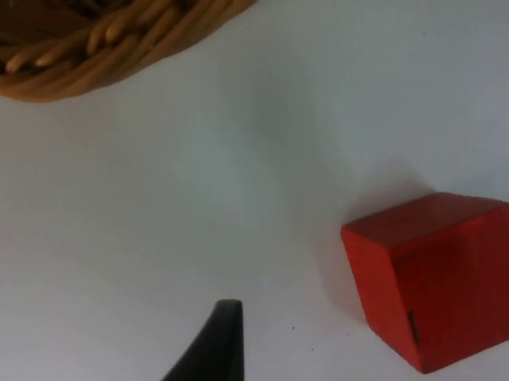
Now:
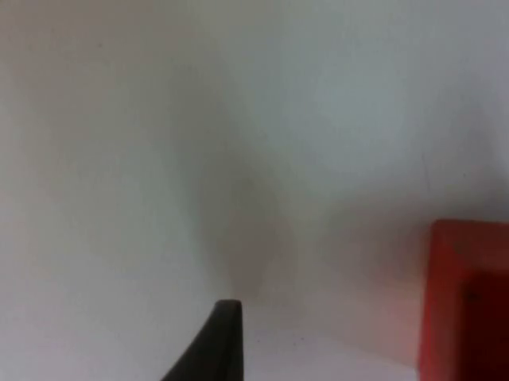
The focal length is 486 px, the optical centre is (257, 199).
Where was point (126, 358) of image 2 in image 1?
[174, 293]
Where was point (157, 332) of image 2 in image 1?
[193, 274]
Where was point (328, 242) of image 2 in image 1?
[304, 206]
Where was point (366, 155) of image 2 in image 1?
[324, 145]
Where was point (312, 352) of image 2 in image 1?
[300, 283]
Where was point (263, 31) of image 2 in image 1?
[250, 69]
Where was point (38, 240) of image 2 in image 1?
[112, 215]
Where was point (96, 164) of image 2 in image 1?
[148, 162]
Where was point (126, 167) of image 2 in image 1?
[167, 163]
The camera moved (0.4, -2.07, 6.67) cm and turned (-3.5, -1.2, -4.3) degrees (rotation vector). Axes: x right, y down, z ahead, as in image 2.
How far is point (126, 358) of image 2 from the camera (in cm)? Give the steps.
In image 1: (174, 293)
Lens distortion: small
With the camera's turn undone = (174, 293) rotated by (3.5, 1.2, 4.3) degrees = (180, 256)
Shift in y = 256 - 358 = -102 px
Pixels from centre = 256 - 199 = 57 px
Depth = (focal length * move down - pixels from centre * move ahead) / shift = (486 * (-2.07) - 57 * 6.67) / (-102) = (-1006.02 - 380.19) / (-102) = -1386.21 / (-102) = 13.6 cm
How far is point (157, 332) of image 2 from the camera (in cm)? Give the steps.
In image 1: (193, 274)
Lens distortion: small
With the camera's turn undone = (193, 274) rotated by (3.5, 1.2, 4.3) degrees = (199, 239)
Shift in y = 239 - 332 = -93 px
Pixels from centre = 239 - 199 = 40 px
Depth = (focal length * move down - pixels from centre * move ahead) / shift = (486 * (-2.07) - 40 * 6.67) / (-93) = (-1006.02 - 266.8) / (-93) = -1272.82 / (-93) = 13.7 cm
